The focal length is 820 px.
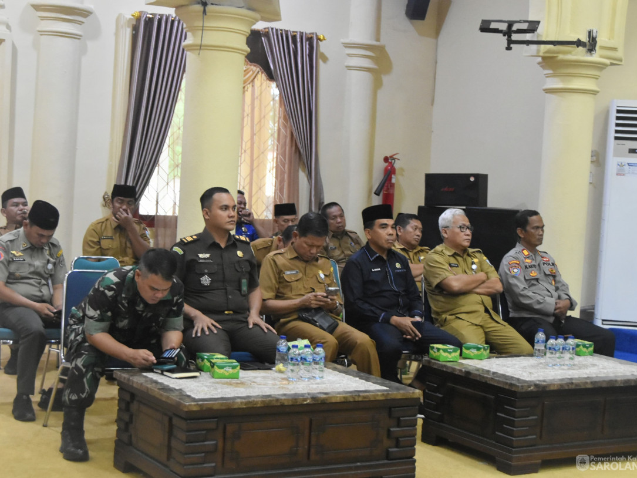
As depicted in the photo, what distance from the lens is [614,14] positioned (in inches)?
268

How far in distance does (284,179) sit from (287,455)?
529cm

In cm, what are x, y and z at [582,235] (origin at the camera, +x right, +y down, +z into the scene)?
(227, -3, 704)

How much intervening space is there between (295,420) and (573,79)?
4519 millimetres

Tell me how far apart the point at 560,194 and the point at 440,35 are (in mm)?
3271

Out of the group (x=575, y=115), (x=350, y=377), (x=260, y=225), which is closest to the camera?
(x=350, y=377)

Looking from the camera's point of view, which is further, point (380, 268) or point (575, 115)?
point (575, 115)

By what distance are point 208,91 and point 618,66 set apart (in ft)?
15.2

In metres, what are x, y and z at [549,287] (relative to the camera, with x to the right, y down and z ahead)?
(1.70, 0.36, 6.02)

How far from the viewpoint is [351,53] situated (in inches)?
346

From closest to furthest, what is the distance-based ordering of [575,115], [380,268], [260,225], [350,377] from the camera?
[350,377] < [380,268] < [575,115] < [260,225]

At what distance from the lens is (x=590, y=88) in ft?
22.7

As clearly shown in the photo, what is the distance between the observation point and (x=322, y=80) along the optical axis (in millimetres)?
8821

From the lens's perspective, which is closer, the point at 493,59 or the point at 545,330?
the point at 545,330

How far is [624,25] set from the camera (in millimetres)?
6879

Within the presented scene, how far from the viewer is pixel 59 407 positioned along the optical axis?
197 inches

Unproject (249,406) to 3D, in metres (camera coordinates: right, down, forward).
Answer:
(-0.30, 0.71, 3.47)

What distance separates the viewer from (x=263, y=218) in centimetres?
868

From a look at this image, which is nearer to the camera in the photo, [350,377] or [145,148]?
[350,377]

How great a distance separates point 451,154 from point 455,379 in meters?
5.13

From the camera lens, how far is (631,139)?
7.79 meters

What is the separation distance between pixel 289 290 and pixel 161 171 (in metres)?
3.42

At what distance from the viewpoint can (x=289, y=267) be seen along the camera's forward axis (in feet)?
17.1
